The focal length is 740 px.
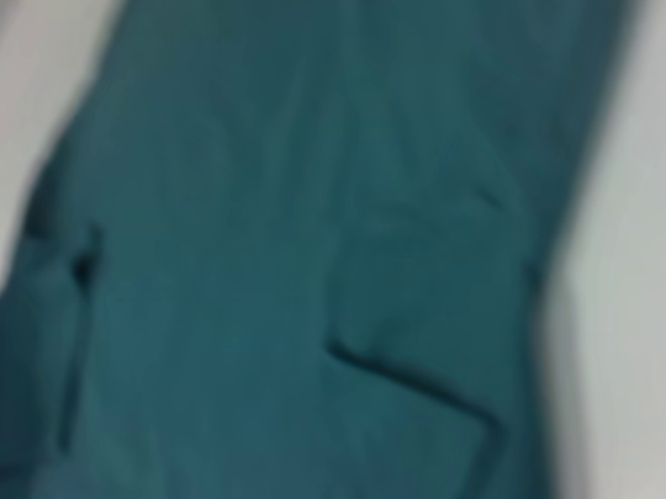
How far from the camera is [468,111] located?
37.0 centimetres

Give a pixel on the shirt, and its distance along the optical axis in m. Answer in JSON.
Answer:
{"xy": [286, 266], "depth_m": 0.408}

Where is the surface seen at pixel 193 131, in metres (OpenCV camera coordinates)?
(-0.099, -0.084, 0.527)

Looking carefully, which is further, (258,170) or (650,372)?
(258,170)

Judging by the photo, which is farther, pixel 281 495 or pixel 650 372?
pixel 281 495

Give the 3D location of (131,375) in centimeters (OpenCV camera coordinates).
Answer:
(-12.3, 7.7, 45.6)

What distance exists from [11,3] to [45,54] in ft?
0.628

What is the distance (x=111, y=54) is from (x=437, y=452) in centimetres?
49.9

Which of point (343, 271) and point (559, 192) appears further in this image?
point (343, 271)

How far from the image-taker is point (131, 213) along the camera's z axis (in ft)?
1.749

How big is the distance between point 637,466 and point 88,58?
0.598 meters

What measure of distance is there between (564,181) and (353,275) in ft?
0.362

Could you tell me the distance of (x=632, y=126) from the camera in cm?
31.5

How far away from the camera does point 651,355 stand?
0.899 ft

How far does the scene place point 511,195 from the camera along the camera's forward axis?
1.092 ft

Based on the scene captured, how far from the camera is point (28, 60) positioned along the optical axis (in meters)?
0.784

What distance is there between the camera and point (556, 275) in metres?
0.307

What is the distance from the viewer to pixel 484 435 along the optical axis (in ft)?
0.976
